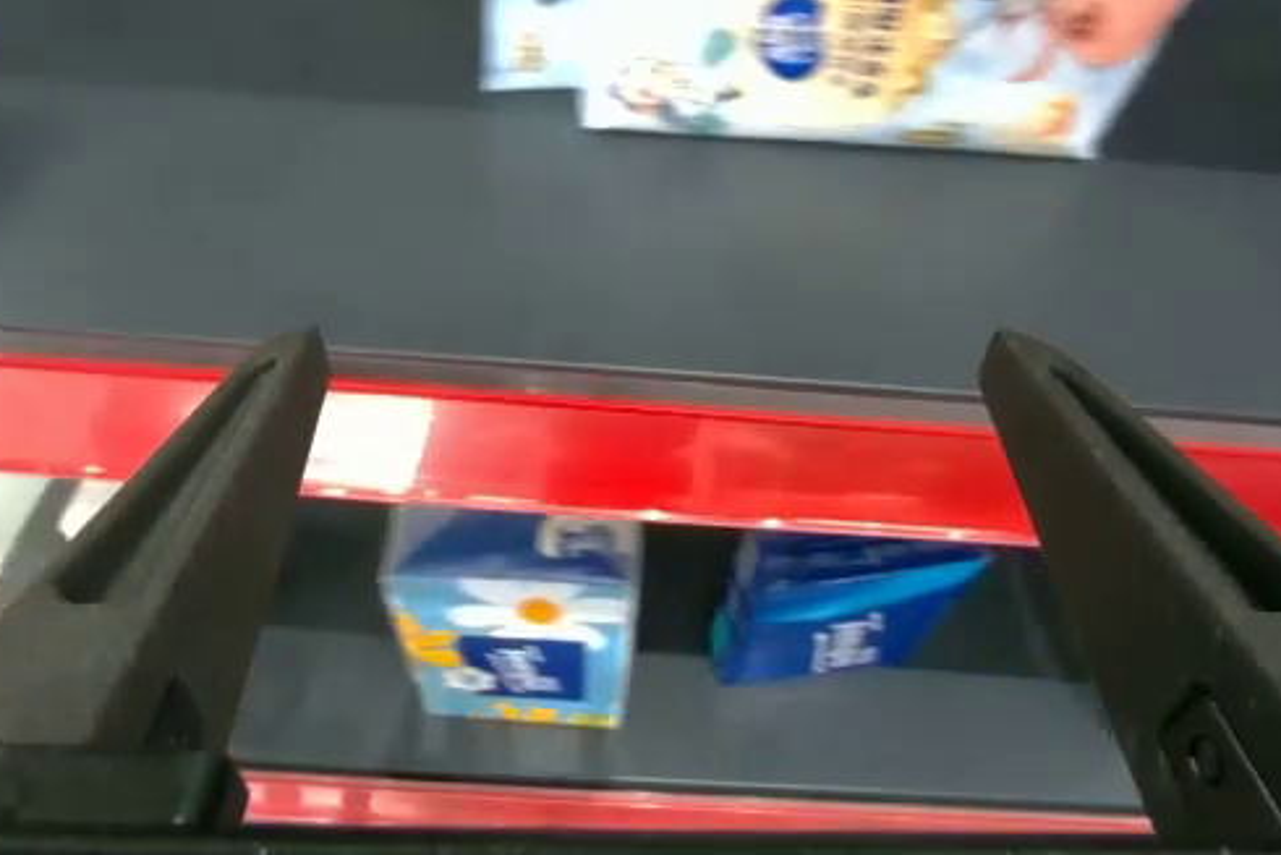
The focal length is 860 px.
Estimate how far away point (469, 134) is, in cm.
34.1
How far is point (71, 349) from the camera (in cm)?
26.5
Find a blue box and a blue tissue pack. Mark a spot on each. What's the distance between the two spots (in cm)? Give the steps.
Blue box: pixel (511, 589), depth ~ 46.0 cm
Blue tissue pack: pixel (835, 605), depth ~ 53.2 cm
Gap across the image ~ 19.7 cm
Depth gap = 53.2 - 46.0 = 7.2 cm
Total distance = sqrt(gap across the image**2 + depth gap**2) = sqrt(19.7**2 + 7.2**2) = 21.0 cm
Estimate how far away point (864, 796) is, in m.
0.58
